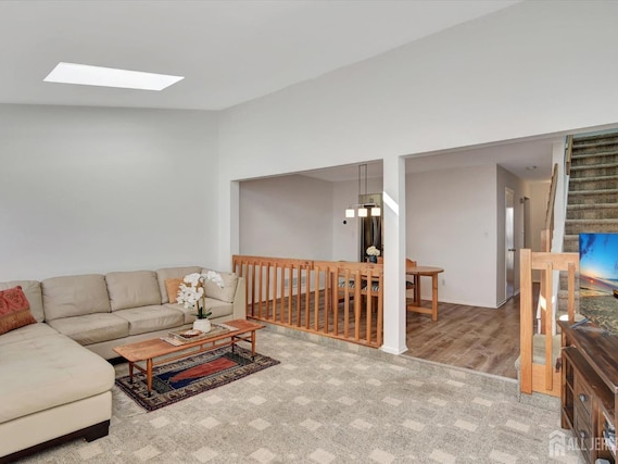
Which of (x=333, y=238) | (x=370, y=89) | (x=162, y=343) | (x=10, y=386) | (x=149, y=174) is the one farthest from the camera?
(x=333, y=238)

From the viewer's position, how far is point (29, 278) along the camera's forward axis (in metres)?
4.24

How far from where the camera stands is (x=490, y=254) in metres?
6.17

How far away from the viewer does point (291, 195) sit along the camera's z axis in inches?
290

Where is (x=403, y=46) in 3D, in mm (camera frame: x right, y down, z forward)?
(972, -1905, 3747)

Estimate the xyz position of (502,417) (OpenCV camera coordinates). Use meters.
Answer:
(1.42, 1.37, 2.67)

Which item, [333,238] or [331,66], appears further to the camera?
[333,238]

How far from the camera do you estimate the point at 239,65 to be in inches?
152

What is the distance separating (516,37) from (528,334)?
2459 millimetres

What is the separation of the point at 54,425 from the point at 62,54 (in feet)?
9.23

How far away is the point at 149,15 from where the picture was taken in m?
2.69

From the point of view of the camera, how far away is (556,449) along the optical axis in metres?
2.26

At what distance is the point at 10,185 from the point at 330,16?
3.85 metres

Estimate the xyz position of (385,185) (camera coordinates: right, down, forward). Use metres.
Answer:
(0.81, -0.50, 3.91)

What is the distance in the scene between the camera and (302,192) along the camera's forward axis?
7590 mm

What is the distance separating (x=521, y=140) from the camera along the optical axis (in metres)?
3.15

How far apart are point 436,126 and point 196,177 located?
3683 millimetres

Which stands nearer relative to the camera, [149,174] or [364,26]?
[364,26]

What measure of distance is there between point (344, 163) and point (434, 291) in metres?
2.44

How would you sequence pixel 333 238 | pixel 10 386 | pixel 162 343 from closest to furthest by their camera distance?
pixel 10 386
pixel 162 343
pixel 333 238

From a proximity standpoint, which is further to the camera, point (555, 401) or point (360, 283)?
point (360, 283)

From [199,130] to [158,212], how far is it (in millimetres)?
1422

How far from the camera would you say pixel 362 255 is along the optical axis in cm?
789
